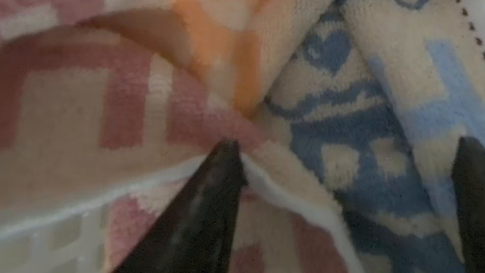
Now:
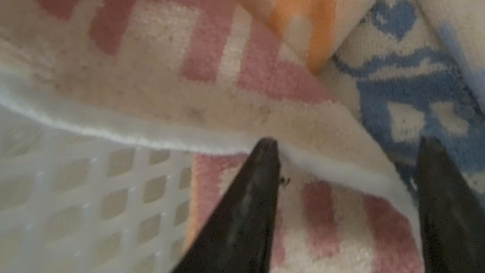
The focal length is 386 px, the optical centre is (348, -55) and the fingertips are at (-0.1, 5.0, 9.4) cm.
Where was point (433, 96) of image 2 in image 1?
[372, 133]
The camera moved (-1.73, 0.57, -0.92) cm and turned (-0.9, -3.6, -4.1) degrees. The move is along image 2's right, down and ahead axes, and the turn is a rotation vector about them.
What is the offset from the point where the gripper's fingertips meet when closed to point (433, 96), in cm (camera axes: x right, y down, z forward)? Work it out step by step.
Same point in image 1: (372, 133)
Lens distortion: small
Without the rotation = (372, 133) rotated by (0.9, 3.6, 4.1) degrees = (383, 129)
Shift in x = 383 - 433 = -50 px
Pixels from centre = 383 - 348 = 35 px
Depth = (focal length × move right - pixels from centre × move ahead) / shift = (386 × (-1.73) - 35 × (-0.92)) / (-50) = (-667.78 - (-32.2)) / (-50) = -635.58 / (-50) = 12.7 cm
Right of the camera ≈ 2.8 cm
Down from the camera ≈ 4.7 cm
From the fingertips = (right, down, depth) - fingertips = (2.8, 4.7, 12.7) - (-0.1, 5.0, 9.4) = (2.9, -0.3, 3.3) cm
Between the fingers? no
